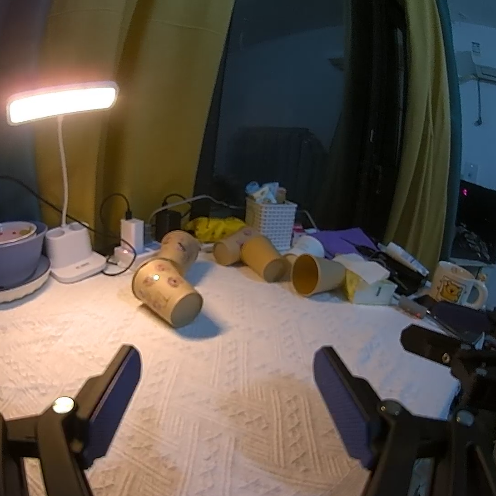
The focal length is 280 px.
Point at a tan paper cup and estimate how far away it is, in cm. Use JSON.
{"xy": [157, 285], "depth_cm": 34.8}
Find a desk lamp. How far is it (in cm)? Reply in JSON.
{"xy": [74, 261], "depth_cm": 46.1}
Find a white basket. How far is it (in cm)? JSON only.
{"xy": [273, 220], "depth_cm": 63.3}
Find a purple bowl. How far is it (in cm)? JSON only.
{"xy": [6, 265], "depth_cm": 32.4}
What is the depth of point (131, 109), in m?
0.43
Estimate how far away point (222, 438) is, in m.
0.21
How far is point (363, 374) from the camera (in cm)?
29.6
